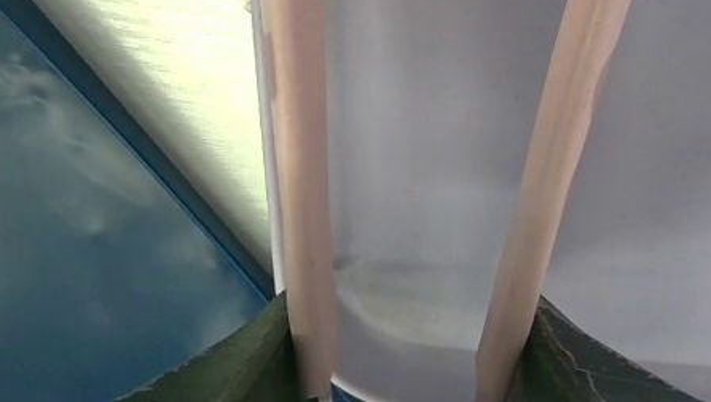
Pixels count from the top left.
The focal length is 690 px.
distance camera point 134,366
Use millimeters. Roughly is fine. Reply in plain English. 182 millimetres or so.
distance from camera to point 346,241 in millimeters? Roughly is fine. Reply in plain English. Somewhere near 155 millimetres.
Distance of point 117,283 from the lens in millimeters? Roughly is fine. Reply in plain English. 169 millimetres from the camera.
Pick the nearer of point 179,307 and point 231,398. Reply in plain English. point 231,398
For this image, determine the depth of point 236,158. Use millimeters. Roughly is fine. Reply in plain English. Close to 150 millimetres.
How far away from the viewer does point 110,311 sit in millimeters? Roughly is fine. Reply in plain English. Roughly 174 millimetres from the viewpoint.
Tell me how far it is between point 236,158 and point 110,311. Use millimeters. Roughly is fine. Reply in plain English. Close to 56 millimetres.
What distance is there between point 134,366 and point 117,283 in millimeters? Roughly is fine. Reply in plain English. Looks like 26 millimetres.
